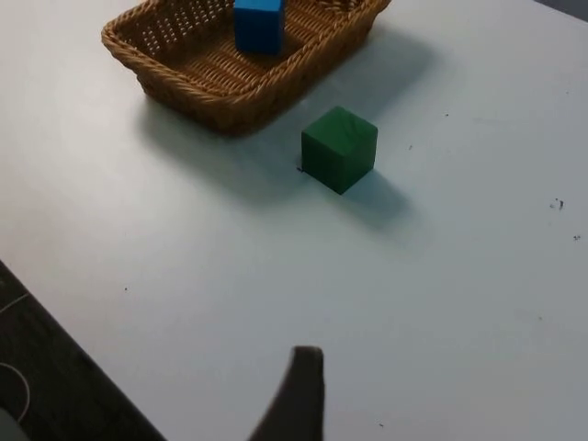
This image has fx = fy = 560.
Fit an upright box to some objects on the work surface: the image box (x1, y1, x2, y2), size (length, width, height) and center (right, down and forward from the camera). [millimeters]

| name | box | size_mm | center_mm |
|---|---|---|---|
| green cube | [301, 107, 378, 194] | [52, 50, 51] | [41, -61, 517] |

